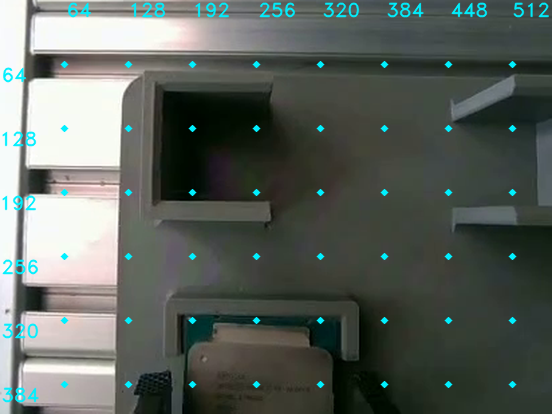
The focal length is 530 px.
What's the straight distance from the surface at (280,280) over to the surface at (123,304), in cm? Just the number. 5.1
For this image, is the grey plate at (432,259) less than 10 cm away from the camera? No
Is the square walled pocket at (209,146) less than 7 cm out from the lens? No
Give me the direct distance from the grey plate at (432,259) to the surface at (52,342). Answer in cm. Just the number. 12.9
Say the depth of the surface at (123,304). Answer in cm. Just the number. 17.0
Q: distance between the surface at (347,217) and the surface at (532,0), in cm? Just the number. 9.9
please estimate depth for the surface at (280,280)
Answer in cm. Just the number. 17.3
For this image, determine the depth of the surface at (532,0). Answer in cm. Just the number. 18.6
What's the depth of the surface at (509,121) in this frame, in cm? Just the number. 17.2
